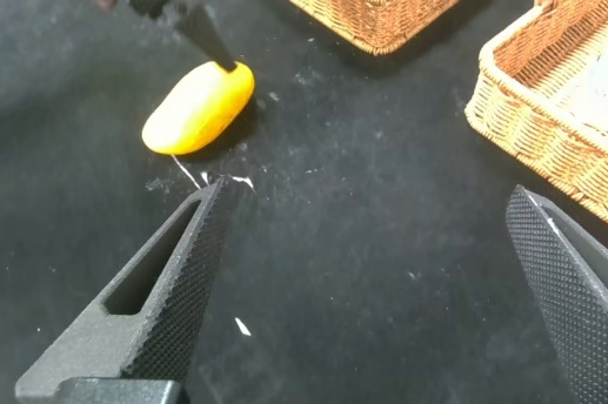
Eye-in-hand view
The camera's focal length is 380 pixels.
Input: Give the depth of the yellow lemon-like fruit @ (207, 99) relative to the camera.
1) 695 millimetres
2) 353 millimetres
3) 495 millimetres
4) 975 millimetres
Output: 2)
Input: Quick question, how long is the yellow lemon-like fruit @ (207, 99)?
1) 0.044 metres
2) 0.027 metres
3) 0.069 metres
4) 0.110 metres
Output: 4)
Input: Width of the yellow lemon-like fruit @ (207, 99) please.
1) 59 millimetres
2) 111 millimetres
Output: 1)
